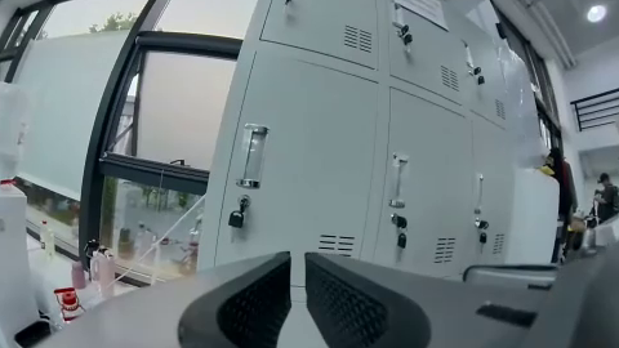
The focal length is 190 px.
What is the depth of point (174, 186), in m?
0.950
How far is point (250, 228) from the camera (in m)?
0.312
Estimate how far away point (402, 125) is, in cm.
38.7
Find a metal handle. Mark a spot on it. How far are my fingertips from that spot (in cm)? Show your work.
Where the fingertips would meet: at (308, 244), depth ≈ 11.0 cm
Metal handle: at (255, 133), depth ≈ 33.2 cm
Forward = object depth - fingertip depth = 33.2 - 11.0 = 22.2 cm
Right of the fingertips ≈ -7.6 cm
Down from the fingertips ≈ -9.2 cm
Distance = sqrt(forward^2 + right^2 + down^2) = sqrt(22.2^2 + (-7.6)^2 + (-9.2)^2) = 25.2 cm
